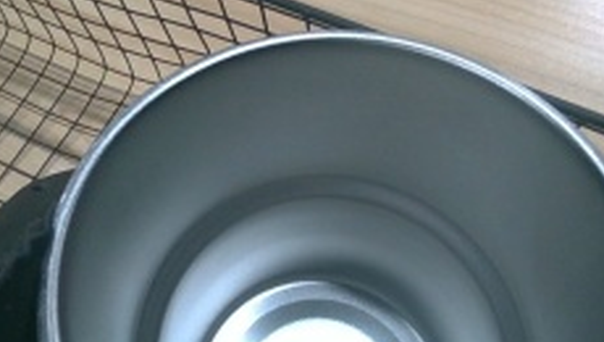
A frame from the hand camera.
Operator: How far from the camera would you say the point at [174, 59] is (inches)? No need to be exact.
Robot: Somewhere near 9 in.
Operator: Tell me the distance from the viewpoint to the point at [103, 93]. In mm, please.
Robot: The point at [103, 93] sits about 224 mm away.
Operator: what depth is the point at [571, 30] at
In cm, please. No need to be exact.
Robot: 23 cm or so.
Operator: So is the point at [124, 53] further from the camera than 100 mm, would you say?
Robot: yes
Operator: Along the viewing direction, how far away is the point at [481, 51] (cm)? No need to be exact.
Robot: About 23 cm.
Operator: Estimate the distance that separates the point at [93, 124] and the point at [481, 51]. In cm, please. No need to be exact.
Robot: Approximately 15 cm.
